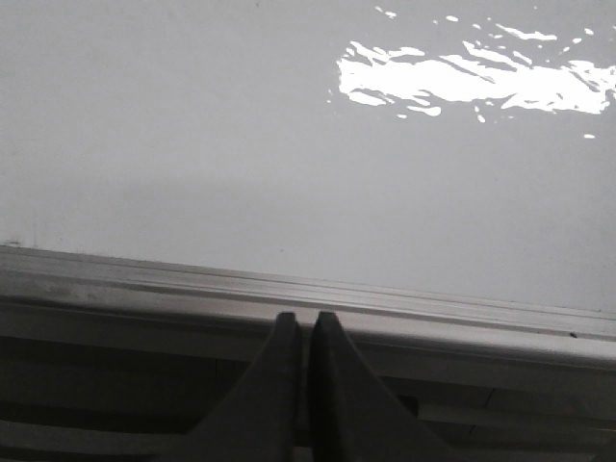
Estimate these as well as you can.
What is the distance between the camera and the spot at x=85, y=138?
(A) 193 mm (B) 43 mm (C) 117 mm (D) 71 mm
A
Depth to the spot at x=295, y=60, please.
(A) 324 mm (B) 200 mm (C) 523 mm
B
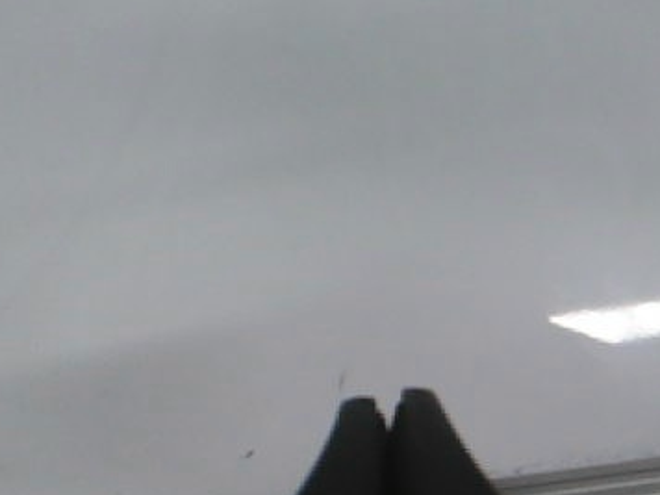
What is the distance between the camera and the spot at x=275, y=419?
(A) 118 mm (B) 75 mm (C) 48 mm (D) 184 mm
D
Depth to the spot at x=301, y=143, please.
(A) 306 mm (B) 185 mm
B
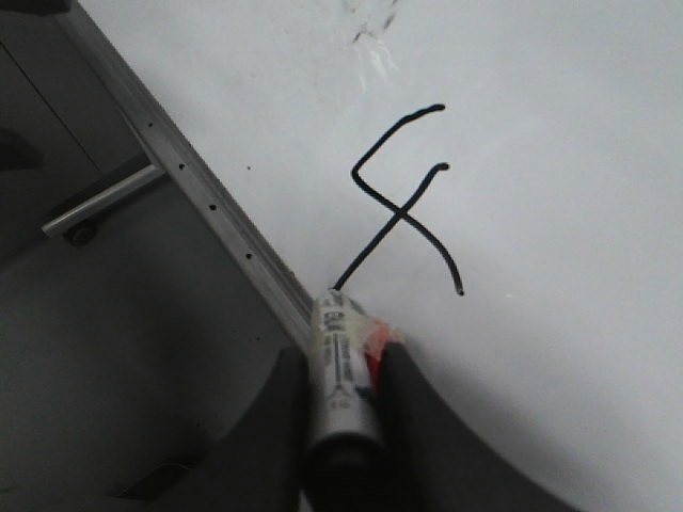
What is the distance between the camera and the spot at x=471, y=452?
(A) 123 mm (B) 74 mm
B
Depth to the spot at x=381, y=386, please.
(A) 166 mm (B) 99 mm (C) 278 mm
B
